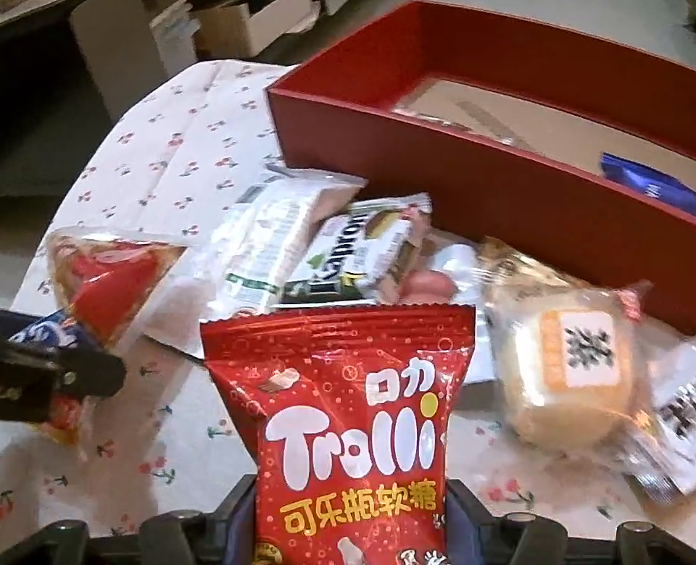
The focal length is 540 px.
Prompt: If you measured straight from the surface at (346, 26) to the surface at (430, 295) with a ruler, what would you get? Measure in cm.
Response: 124.8 centimetres

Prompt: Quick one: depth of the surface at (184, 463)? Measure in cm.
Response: 23.1 centimetres

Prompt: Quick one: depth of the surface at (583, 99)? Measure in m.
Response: 0.379 metres

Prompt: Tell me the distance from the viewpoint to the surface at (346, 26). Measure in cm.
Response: 130.8 centimetres

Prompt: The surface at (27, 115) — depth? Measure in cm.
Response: 61.1 centimetres

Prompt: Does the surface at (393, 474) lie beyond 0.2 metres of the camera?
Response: no

